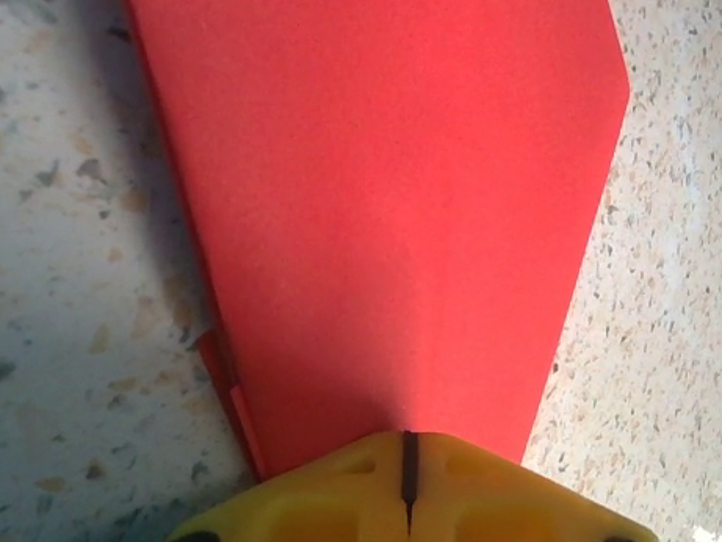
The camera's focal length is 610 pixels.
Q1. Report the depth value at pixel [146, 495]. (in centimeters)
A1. It's roughly 7.2 centimeters from the lens.

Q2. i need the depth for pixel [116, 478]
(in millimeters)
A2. Approximately 69 millimeters.

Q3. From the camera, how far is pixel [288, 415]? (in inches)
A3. Roughly 3.1 inches from the viewpoint.

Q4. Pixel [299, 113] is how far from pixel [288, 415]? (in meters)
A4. Estimated: 0.037 meters.

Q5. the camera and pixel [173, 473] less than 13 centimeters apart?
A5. Yep

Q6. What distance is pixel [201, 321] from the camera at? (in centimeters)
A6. It's roughly 7.3 centimeters from the lens.

